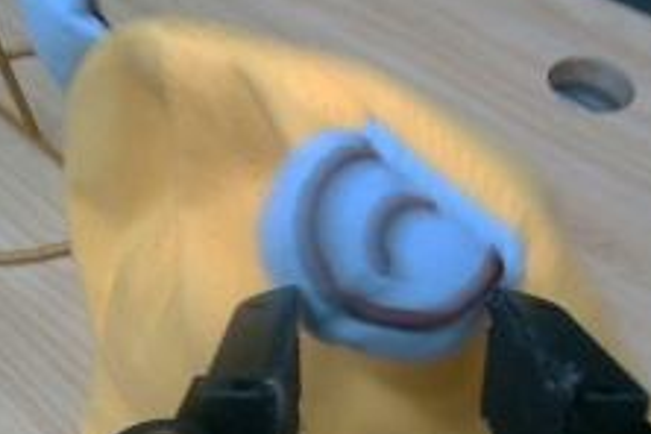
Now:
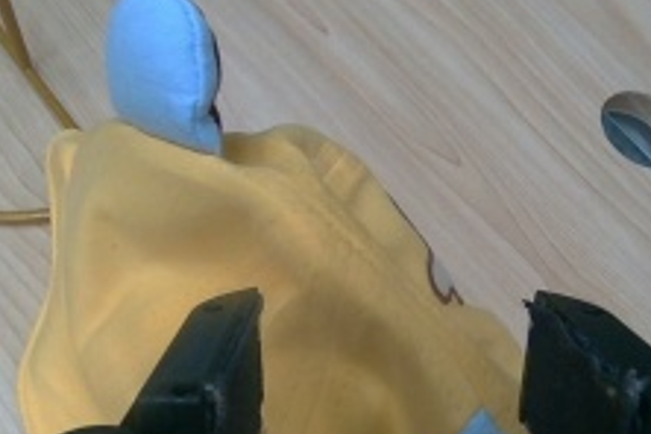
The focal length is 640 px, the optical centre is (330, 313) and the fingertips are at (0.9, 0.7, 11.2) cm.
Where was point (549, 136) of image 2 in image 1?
[504, 106]
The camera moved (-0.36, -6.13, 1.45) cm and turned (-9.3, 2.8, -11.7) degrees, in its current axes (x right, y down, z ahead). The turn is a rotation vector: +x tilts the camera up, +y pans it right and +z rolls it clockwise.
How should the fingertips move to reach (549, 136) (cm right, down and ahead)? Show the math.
Match in image 1: (504, 106)
Lens distortion: small
Corrected for the turn = (504, 106) rotated by (9.3, -2.8, 11.7) degrees = (532, 28)
Disparity in y = 28 - 136 = -108 px
Pixels from centre = 28 - 313 = -285 px
Depth = (focal length * move down - pixels from centre * move ahead) / disparity = (640 * (-6.13) - (-285) * 1.45) / (-108) = (-3923.2 - (-413.25)) / (-108) = -3509.95 / (-108) = 32.5 cm
Right of the camera = (x - centre x) * depth / focal length = (549 - 330) * 32.5 / 640 = 11.1 cm
Down from the camera = (y - centre y) * depth / focal length = (136 - 313) * 32.5 / 640 = -9.0 cm
Offset = (right, down, depth) - fingertips = (11.1, -9.0, 32.5) - (0.9, 0.7, 11.2) = (10.2, -9.7, 21.3) cm
If I closed now, would that point be between the fingertips? no
